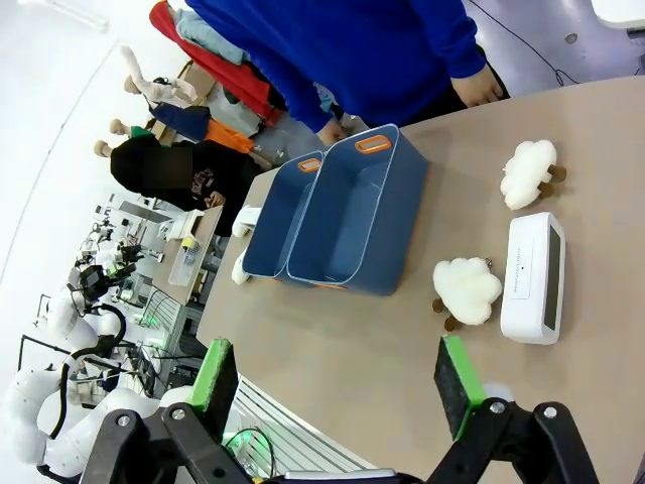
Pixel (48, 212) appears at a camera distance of 3.478 m.
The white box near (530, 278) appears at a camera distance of 0.327 m.
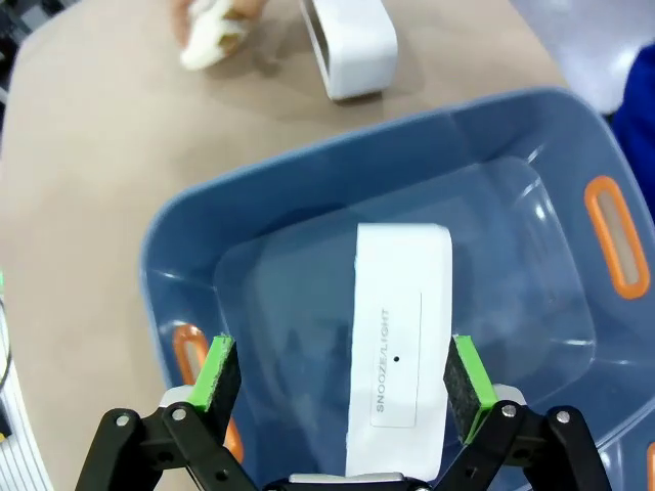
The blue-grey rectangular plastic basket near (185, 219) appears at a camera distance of 0.188 m.
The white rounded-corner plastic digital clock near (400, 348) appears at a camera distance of 0.165 m.
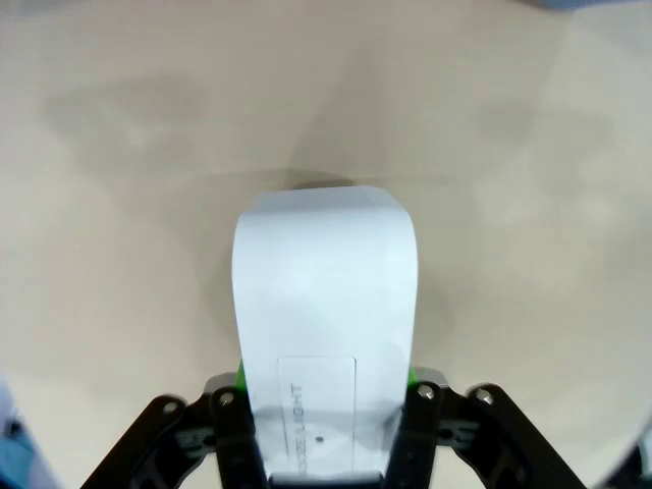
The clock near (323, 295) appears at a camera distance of 0.090 m.
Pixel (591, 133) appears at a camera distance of 0.154 m.
